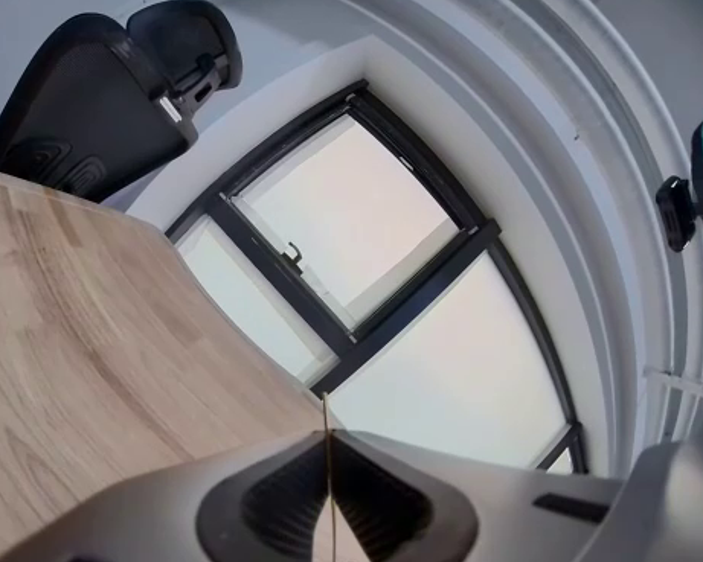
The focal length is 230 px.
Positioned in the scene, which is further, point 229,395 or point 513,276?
point 513,276

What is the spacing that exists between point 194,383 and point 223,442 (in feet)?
0.300

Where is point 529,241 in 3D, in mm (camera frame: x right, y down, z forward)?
(775, -195, 900)

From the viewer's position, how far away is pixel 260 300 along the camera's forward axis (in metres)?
0.882

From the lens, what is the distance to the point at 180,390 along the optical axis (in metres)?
0.212

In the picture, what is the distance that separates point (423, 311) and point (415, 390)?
0.399m

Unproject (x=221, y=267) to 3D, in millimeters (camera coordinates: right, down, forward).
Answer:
(-526, -70, 859)

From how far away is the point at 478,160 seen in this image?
86.0cm

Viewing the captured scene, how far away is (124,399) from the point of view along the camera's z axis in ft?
0.446

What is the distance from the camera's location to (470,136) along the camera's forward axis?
2.633 feet

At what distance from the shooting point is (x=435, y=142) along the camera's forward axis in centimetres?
96.4

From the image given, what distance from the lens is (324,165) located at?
97.4 cm

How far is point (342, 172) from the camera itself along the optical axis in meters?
0.986

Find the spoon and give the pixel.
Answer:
(328, 480)

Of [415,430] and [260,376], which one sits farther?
[415,430]

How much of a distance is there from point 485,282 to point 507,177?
1.652ft

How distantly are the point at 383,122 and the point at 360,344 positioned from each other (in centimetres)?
97.9
